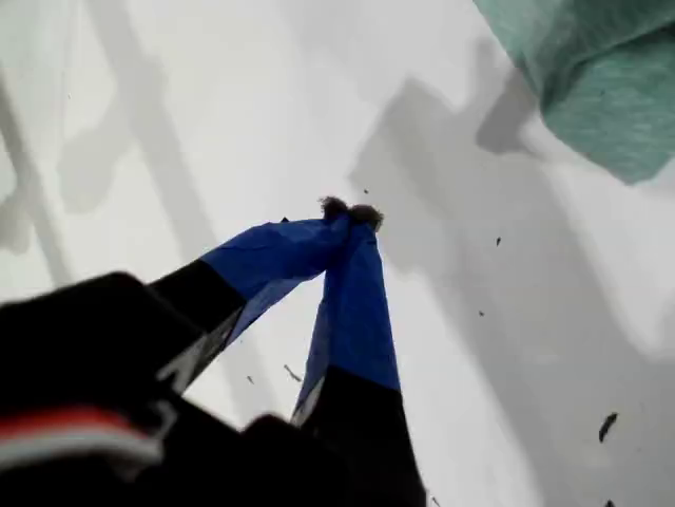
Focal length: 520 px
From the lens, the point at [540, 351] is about 18.6 cm away.
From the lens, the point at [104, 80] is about 28.9 cm away.
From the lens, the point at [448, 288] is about 20.0 cm away.
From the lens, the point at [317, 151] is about 21.9 cm away.
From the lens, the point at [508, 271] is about 18.4 cm away.
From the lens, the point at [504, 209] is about 17.8 cm away.
